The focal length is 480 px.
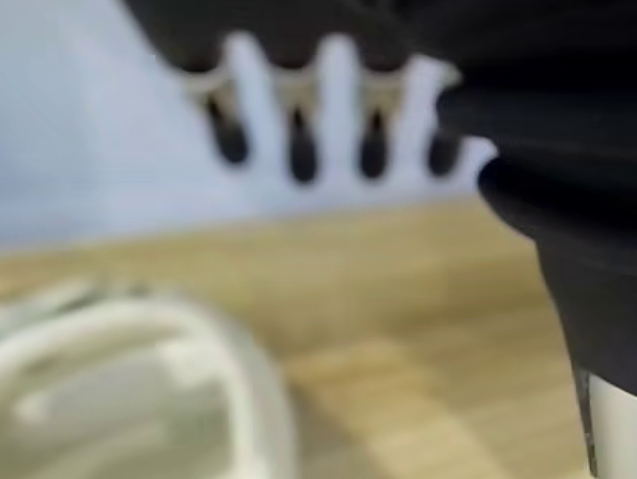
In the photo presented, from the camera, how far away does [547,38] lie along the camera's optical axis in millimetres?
59

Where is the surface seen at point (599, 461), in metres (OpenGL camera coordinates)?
(0.058, -0.046, -0.093)

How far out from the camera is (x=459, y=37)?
0.067m

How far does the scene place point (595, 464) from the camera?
0.317 ft

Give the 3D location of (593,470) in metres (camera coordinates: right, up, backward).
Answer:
(0.061, -0.051, -0.099)

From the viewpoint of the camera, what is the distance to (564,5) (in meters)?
0.056

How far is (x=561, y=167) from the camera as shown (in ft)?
0.226

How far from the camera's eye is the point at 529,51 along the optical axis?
62 millimetres

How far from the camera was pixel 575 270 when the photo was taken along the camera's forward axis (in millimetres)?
76

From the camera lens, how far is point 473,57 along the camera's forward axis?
0.069 meters

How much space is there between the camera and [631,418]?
82 mm

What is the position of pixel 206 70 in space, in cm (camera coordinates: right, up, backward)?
(-2.9, 4.4, -12.9)
